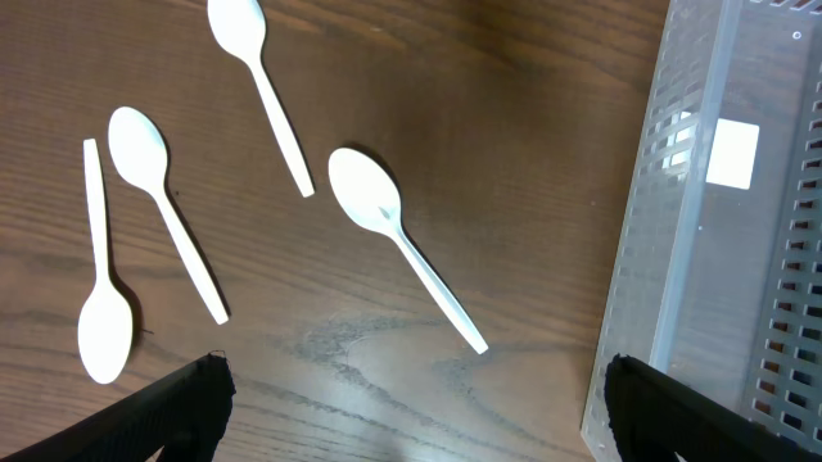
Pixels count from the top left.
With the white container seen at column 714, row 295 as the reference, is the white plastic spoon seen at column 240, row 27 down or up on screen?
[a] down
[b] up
b
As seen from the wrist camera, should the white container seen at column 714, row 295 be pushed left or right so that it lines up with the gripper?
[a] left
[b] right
a
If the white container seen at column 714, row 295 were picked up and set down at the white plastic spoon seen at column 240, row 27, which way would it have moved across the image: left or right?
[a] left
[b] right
a
